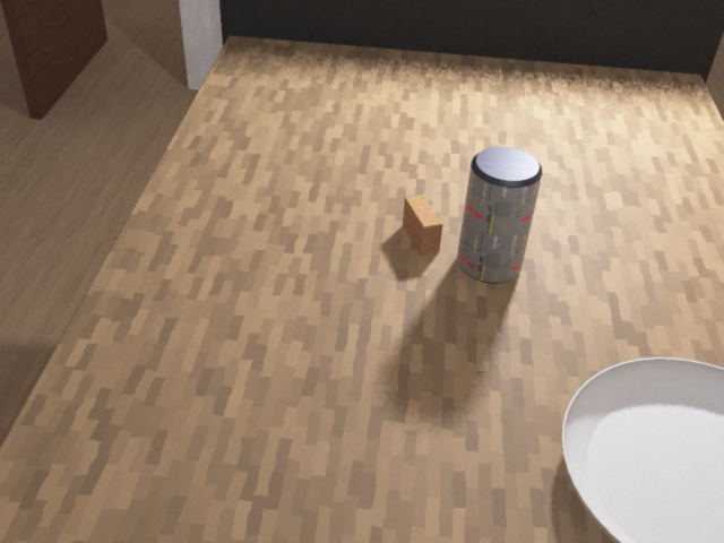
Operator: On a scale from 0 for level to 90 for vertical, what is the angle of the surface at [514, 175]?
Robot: 2°
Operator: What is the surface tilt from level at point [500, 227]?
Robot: 90°
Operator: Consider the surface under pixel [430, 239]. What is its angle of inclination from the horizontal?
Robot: 90°
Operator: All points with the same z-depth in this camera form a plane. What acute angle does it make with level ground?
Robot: 50°
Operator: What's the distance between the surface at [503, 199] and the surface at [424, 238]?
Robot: 0.111m
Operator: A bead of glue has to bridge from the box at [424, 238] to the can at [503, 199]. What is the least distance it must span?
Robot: 0.019m
